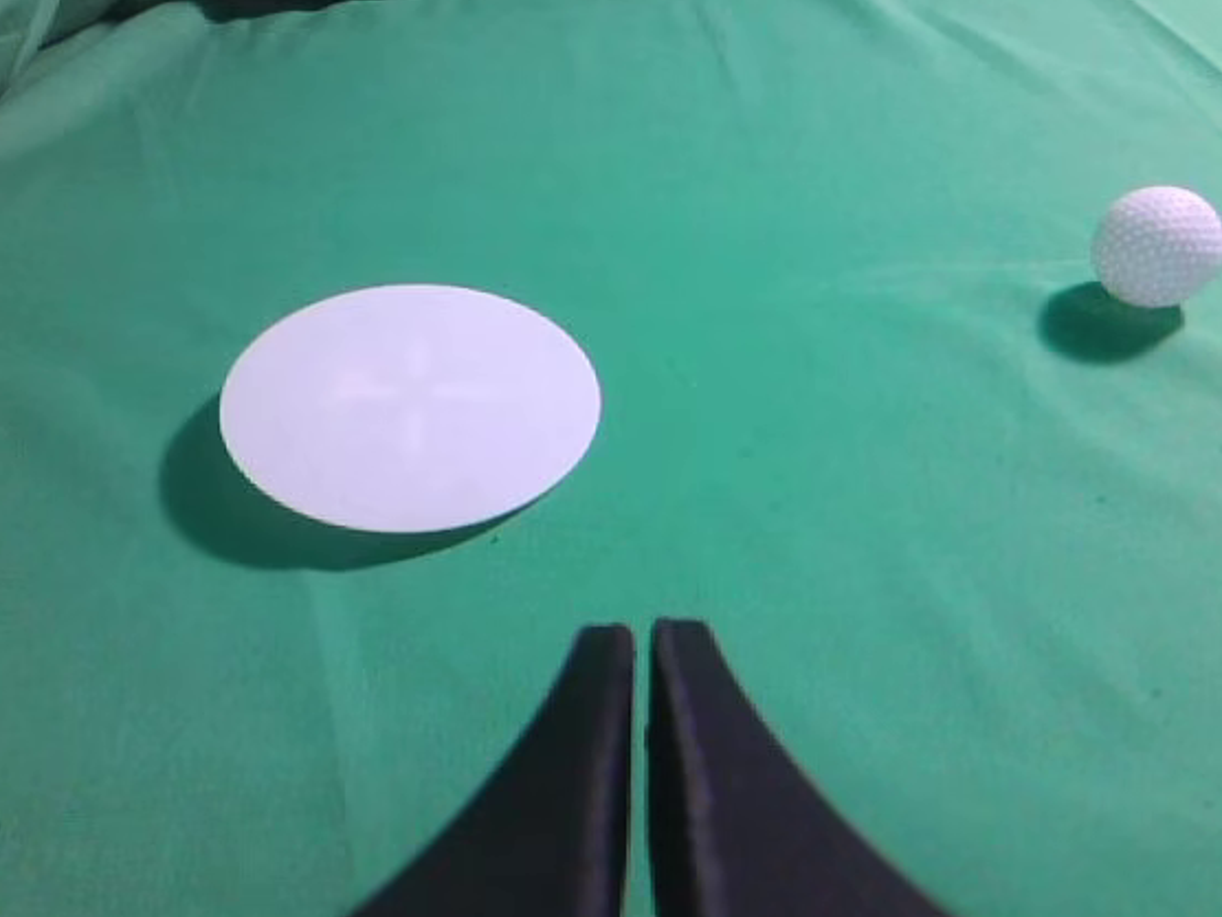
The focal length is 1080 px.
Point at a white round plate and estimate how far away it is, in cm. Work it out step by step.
Location: (394, 407)
Edges: (220, 409), (598, 409)
Span in the image = 598 − 220 = 378 px
Real span ≈ 11.8 cm
Distance = focal length × real span / span in the image = 1080 × 11.8 / 378 = 33.7 cm
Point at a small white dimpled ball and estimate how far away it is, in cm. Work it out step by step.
Location: (1161, 238)
Edges: (1159, 188), (1159, 306)
Span in the image = 306 − 188 = 118 px
Real span ≈ 3.8 cm
Distance = focal length × real span / span in the image = 1080 × 3.8 / 118 = 34.8 cm
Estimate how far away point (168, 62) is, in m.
0.602
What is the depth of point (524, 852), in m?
0.074
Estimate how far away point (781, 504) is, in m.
0.312
